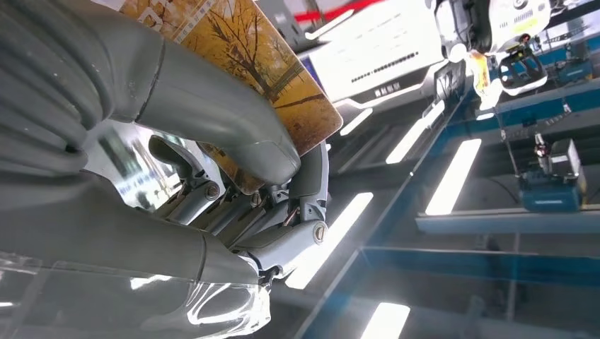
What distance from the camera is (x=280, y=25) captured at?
1.299 meters

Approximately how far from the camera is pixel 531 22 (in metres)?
1.496

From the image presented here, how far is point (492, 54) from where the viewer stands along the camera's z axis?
1626mm

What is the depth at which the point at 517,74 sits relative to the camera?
1.723 m
